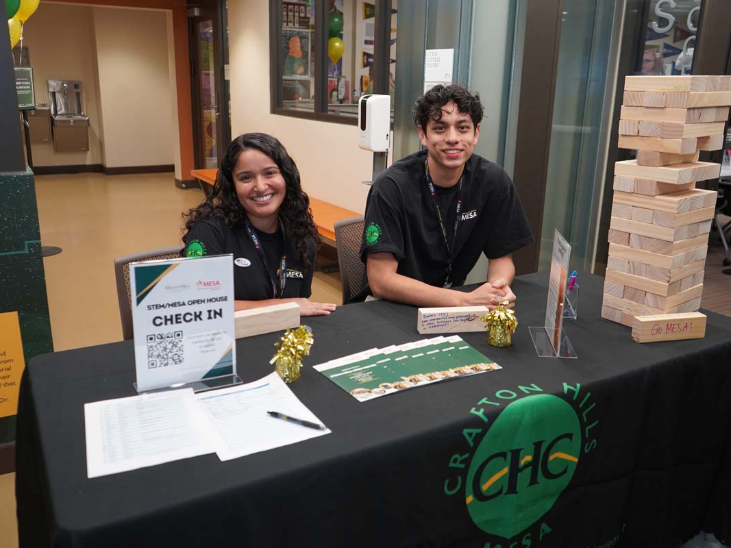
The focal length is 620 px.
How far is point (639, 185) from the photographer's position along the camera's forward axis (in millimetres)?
1840

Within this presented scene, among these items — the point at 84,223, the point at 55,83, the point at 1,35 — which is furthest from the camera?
the point at 55,83

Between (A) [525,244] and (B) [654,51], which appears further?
(B) [654,51]

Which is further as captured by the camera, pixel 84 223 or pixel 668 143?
pixel 84 223

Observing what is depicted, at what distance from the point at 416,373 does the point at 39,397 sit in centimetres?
86

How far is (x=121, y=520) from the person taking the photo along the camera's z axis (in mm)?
995

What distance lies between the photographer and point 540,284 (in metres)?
2.35

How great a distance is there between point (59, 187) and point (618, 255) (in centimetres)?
916

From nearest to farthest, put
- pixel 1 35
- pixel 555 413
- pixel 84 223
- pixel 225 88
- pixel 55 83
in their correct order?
pixel 555 413
pixel 1 35
pixel 84 223
pixel 225 88
pixel 55 83

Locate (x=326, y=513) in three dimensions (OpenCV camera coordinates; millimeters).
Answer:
(-75, 459, 1193)

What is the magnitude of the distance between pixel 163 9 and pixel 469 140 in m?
8.20

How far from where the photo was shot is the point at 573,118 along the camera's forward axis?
3.69 m

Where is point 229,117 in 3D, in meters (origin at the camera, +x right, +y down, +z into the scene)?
(-1.85, -2.14, 8.52)

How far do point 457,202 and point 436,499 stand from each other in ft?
4.12

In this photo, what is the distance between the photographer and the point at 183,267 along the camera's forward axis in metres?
1.35

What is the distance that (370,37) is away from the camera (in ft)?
21.2

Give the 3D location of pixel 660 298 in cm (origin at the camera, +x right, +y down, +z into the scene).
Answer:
(87, 7, 182)

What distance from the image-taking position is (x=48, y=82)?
33.2ft

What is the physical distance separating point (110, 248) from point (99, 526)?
5.37m

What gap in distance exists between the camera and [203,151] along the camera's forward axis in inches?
371

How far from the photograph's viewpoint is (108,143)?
10.4 m

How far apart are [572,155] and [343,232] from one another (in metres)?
1.88

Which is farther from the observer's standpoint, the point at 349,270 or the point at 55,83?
the point at 55,83
